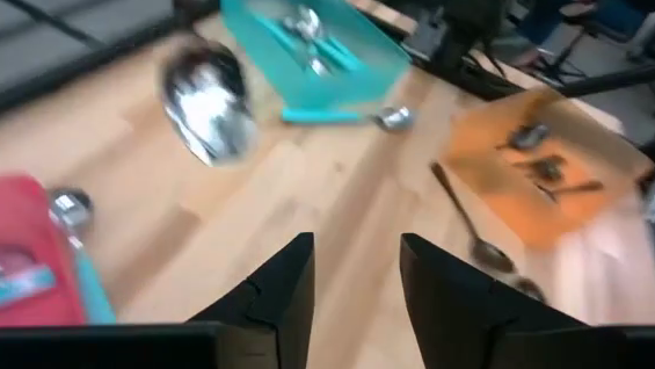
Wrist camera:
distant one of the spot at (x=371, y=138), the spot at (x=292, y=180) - The spot at (x=371, y=138)
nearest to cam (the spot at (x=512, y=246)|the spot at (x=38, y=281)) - The spot at (x=38, y=281)
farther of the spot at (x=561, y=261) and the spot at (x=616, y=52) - The spot at (x=616, y=52)
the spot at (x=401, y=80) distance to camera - 24.3 in
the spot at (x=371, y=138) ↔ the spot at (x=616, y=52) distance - 148.2 in
